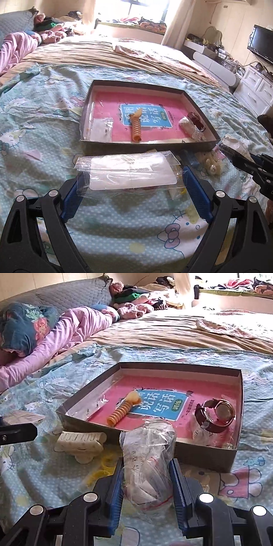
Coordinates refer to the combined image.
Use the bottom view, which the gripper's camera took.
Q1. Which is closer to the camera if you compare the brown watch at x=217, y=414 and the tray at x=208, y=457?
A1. The tray sits closer.

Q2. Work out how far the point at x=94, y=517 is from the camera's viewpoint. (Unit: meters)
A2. That's 0.067 m.

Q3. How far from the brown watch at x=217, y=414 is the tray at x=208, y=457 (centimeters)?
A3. About 9.7 cm, straight-line.

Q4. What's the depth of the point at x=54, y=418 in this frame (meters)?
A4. I'd say 0.367 m.

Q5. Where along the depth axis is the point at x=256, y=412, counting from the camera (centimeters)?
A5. I'd estimate 25.9 cm.

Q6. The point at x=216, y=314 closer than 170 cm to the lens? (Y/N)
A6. Y

